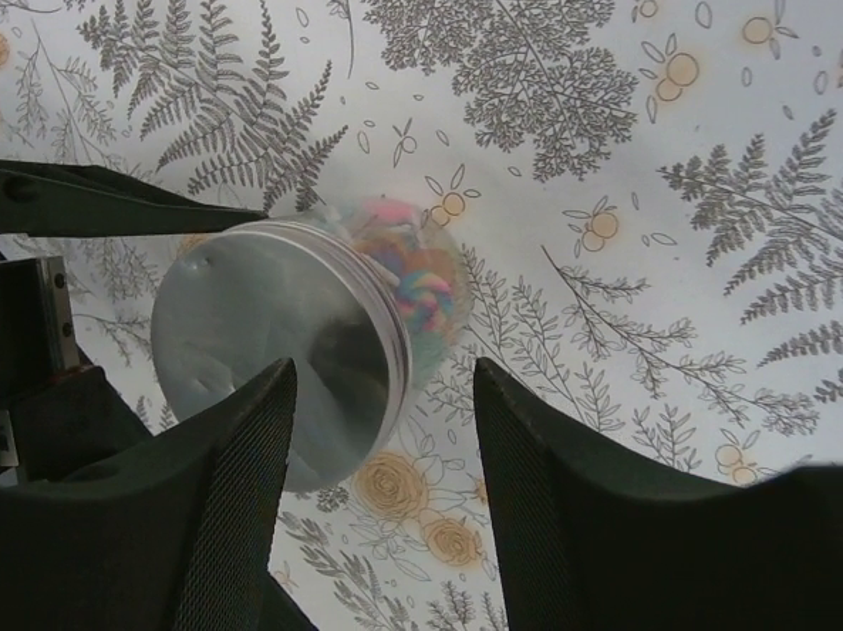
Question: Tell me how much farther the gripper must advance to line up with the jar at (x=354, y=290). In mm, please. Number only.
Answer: 17

